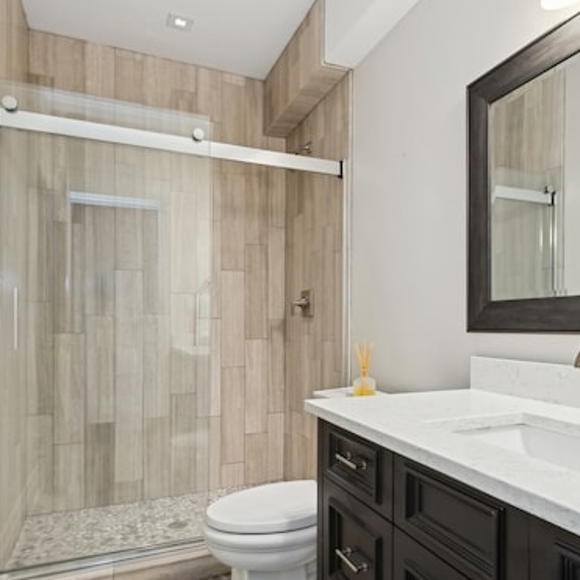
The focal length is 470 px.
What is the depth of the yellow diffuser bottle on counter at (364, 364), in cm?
197.3
